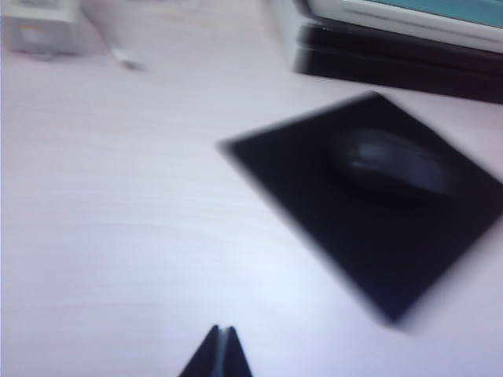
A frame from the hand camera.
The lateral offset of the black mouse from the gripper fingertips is ten centimetres right.
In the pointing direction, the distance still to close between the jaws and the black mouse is eighteen centimetres.
